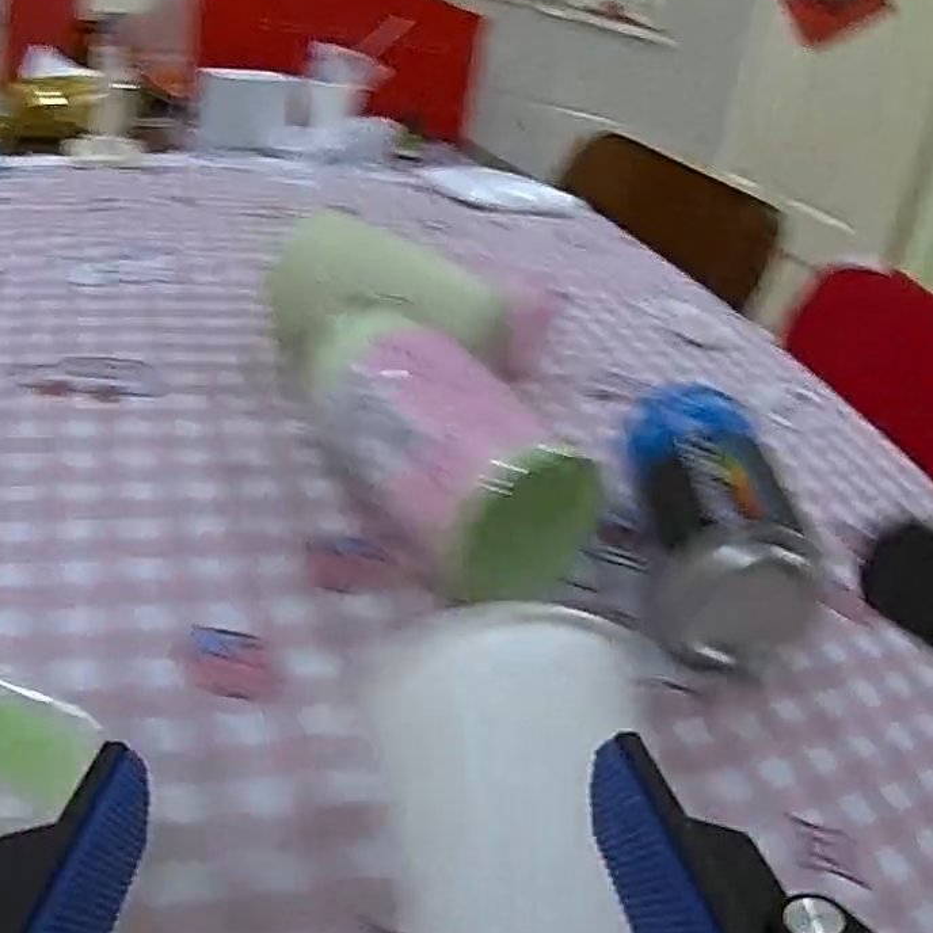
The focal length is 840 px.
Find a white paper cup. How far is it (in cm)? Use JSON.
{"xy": [490, 707], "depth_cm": 16.9}
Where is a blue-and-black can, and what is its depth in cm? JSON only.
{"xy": [731, 596], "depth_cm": 25.7}
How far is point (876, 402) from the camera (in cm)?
68.3
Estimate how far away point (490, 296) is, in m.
0.375
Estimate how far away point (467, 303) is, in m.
0.368
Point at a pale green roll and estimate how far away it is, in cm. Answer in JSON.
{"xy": [339, 266], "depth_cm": 36.7}
